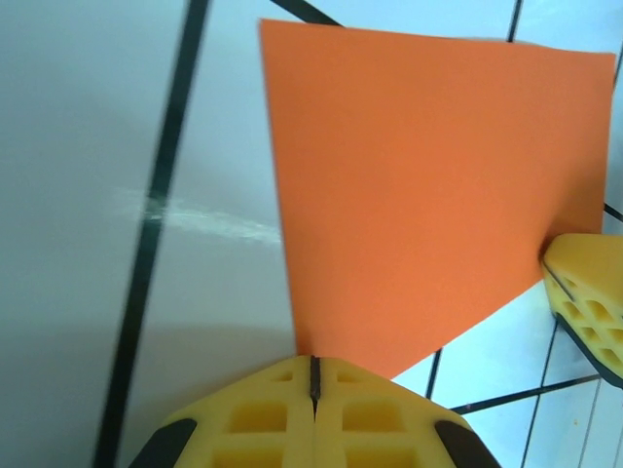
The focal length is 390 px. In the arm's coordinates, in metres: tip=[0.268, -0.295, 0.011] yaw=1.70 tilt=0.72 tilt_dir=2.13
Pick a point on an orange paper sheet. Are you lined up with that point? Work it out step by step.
Orange paper sheet: at (433, 156)
Where the gripper would land if lowered vertically: (307, 371)
Offset right in the picture ≈ 0.045 m
Offset up in the picture ≈ 0.053 m
Picture right, in the arm's axes = (cos(yaw), sin(yaw)) = (cos(1.70), sin(1.70)) = (-0.129, 0.992)
Picture up, in the arm's axes = (-sin(yaw), cos(yaw)) = (-0.992, -0.129)
Move = offset right · picture right + offset up · picture up = 0.045 · (-0.129, 0.992) + 0.053 · (-0.992, -0.129) = (-0.058, 0.038) m
Target = tip + move = (0.268, -0.295) + (-0.058, 0.038) = (0.210, -0.257) m
Length of the move = √((-0.058)² + 0.038²) = 0.069 m
Lined up (within 0.02 m)? 0.069 ≥ 0.02, so no
